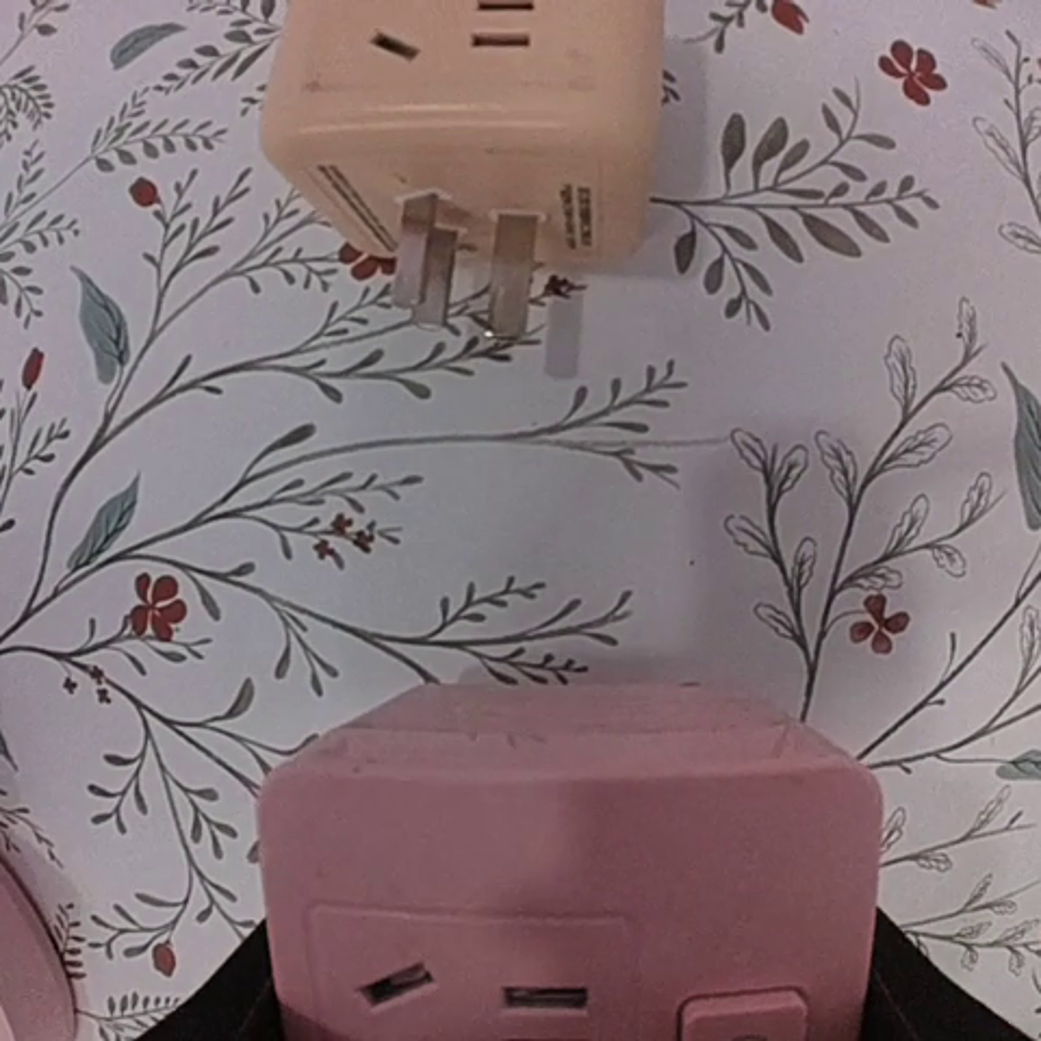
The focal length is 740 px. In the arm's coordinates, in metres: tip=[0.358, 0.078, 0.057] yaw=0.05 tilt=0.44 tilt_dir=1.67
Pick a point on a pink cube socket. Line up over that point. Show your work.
Pink cube socket: at (569, 846)
Spot straight below the gripper: (573, 782)
Gap right in the image ≈ 0.001 m
Gap up in the image ≈ 0.025 m (measured parallel to the ground, though from here the point appears below the landing spot)
Image right, in the arm's axes = (cos(yaw), sin(yaw)) = (cos(0.05), sin(0.05)) = (0.999, 0.050)
Image up, in the arm's axes = (-sin(yaw), cos(yaw)) = (-0.050, 0.999)
Move = gap right × image right + gap up × image up = 0.001 × (0.999, 0.050) + 0.025 × (-0.050, 0.999) = (0.000, 0.025) m
New position = tip + move = (0.358, 0.078) + (0.000, 0.025) = (0.358, 0.103) m
Distance to move = √(0.000² + 0.025²) = 0.025 m
Lined up already (within 0.02 m)? 0.025 ≥ 0.02, so no
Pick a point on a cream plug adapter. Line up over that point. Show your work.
Cream plug adapter: at (471, 109)
Spot straight below the gripper: (573, 782)
Gap right in the image ≈ -0.010 m
Gap up in the image ≈ 0.106 m
Image right, in the arm's axes = (cos(yaw), sin(yaw)) = (cos(0.05), sin(0.05)) = (0.999, 0.050)
Image up, in the arm's axes = (-sin(yaw), cos(yaw)) = (-0.050, 0.999)
Move = gap right × image right + gap up × image up = -0.010 × (0.999, 0.050) + 0.106 × (-0.050, 0.999) = (-0.015, 0.105) m
New position = tip + move = (0.358, 0.078) + (-0.015, 0.105) = (0.343, 0.183) m
Distance to move = √((-0.015)² + 0.105²) = 0.106 m
Lined up already (within 0.02 m)? 0.106 ≥ 0.02, so no
